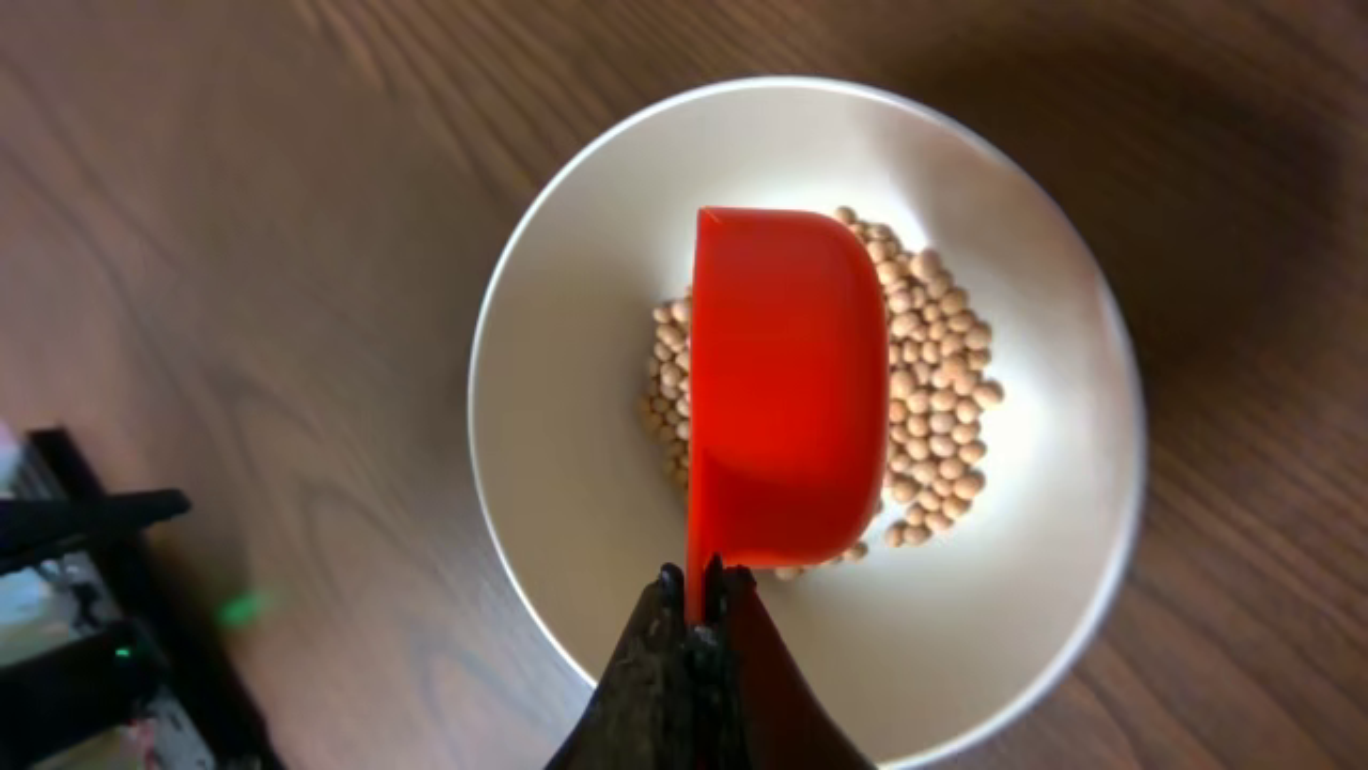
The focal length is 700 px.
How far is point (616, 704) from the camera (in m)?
0.06
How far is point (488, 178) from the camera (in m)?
0.32
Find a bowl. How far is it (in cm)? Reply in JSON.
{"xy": [937, 632], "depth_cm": 18.3}
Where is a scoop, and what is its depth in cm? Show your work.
Location: (791, 332)
Endpoints: (785, 565), (791, 212)
Apparent size = √((791 - 785)² + (565 - 212)²) = 353 px
True size ≈ 5.3 cm
Distance from the camera = focal length × true size / apparent size = 700 × 5.3 / 353 = 10.5 cm
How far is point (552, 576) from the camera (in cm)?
20.7
